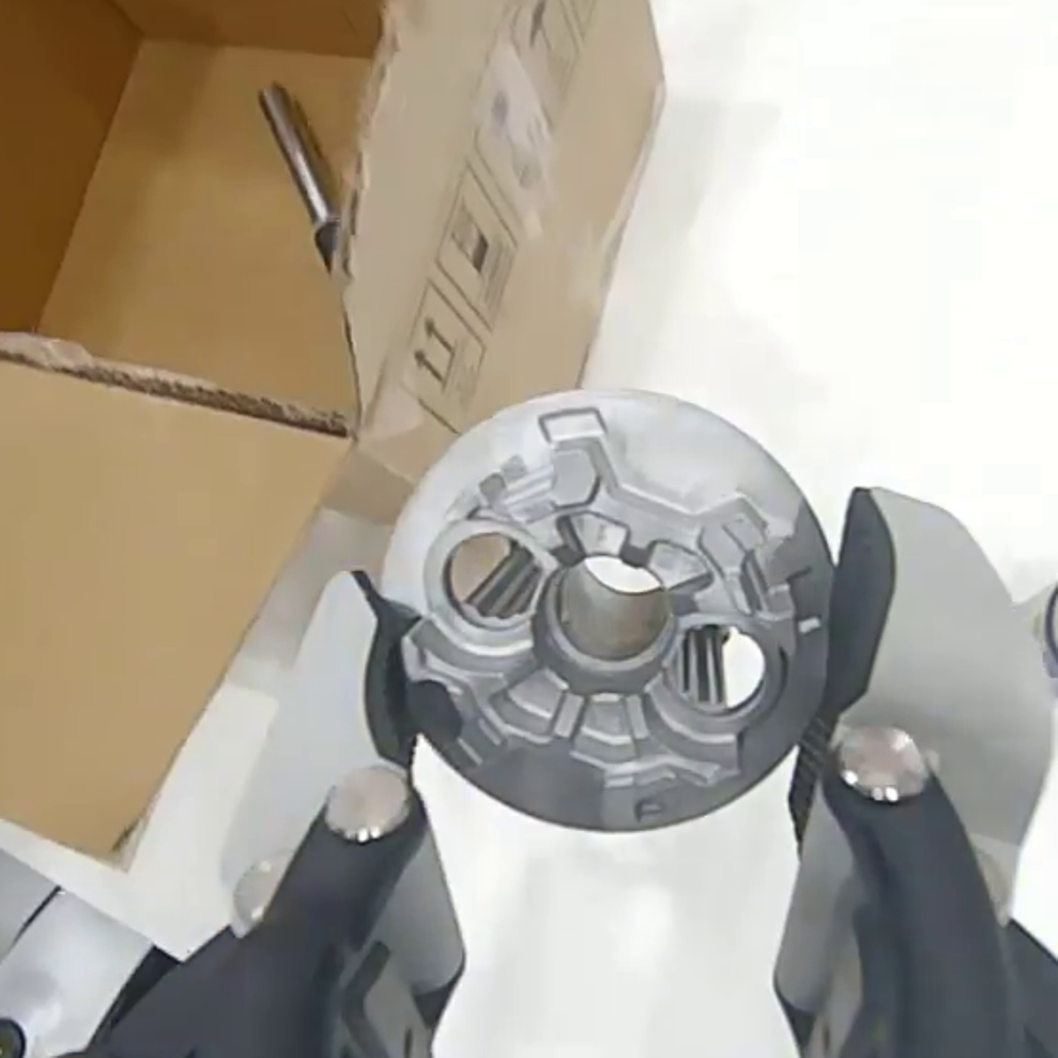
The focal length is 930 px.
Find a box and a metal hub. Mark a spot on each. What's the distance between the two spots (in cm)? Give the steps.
Box: at (0, 388), depth ≈ 27.6 cm
Metal hub: at (621, 543), depth ≈ 11.2 cm
Offset in the image plane ≈ 19.9 cm
Depth offset = 27.6 - 11.2 = 16.4 cm
Straight-line distance = sqrt(offset in the image plane^2 + depth offset^2) = sqrt(19.9^2 + 16.4^2) = 25.8 cm
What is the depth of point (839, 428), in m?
0.397
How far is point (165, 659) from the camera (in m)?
0.229
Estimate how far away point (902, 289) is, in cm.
40.0
